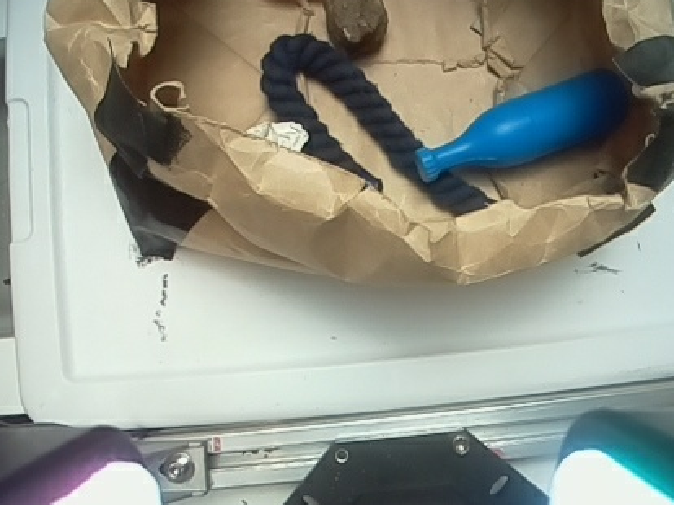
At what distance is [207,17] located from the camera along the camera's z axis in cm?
30.8

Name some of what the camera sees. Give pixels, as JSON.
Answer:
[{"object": "white paper", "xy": [280, 134]}]

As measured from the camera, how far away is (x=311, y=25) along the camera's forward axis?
0.306 meters

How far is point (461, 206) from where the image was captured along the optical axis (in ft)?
0.934

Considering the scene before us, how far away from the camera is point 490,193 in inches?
11.43

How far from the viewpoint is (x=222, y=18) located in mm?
307

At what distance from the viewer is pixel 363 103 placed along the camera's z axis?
0.960ft
